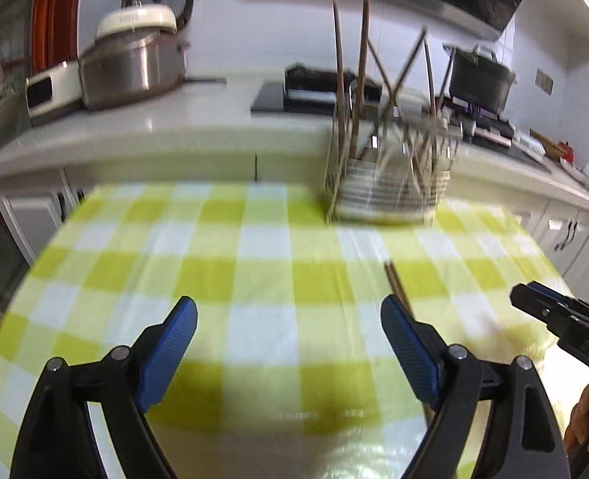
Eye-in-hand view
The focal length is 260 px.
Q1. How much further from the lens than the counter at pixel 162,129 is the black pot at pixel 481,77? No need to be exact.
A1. 6 in

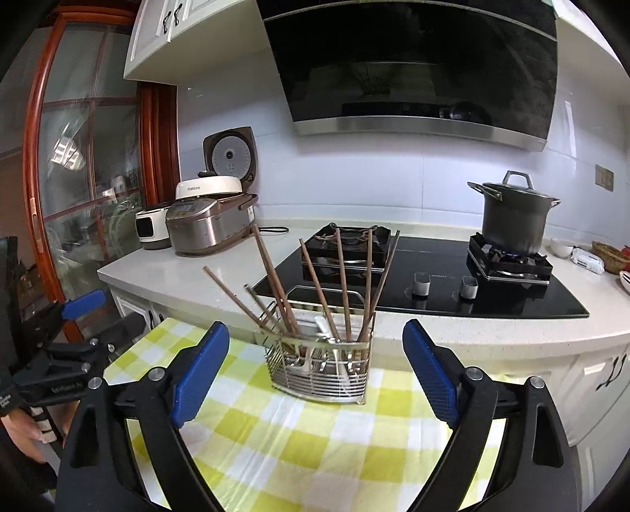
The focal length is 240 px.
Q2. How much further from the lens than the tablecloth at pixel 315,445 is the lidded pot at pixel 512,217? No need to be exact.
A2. 6 in

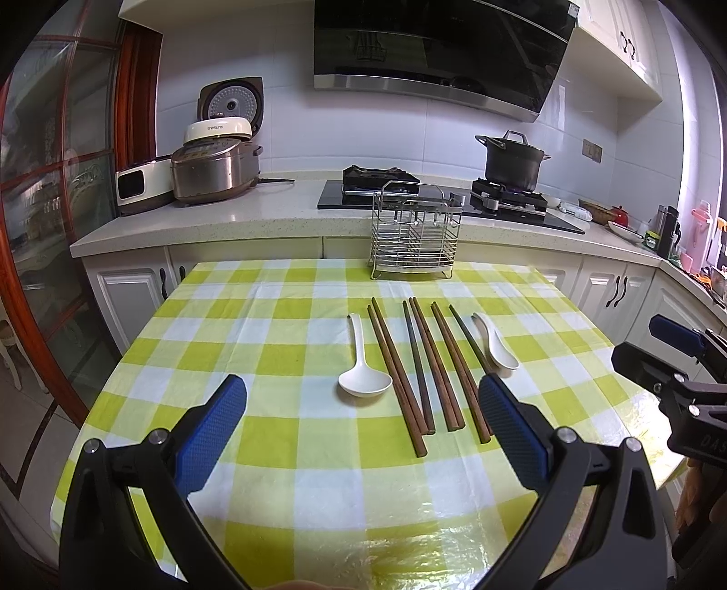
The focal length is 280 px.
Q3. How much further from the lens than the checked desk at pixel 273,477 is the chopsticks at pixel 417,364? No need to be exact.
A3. 5 in

